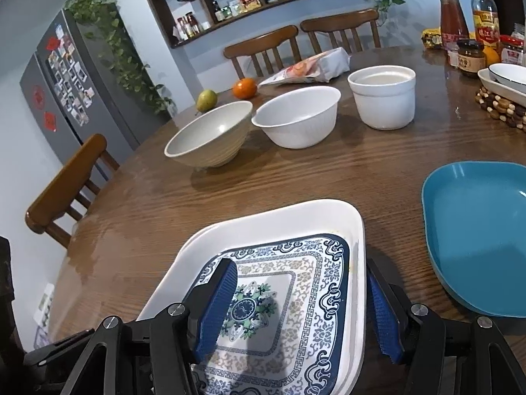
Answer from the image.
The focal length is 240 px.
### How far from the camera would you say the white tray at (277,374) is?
~9.7 cm

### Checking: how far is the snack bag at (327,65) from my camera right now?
~42.0 cm

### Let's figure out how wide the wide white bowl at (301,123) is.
~8.6 cm

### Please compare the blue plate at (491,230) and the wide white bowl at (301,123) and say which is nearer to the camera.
the blue plate

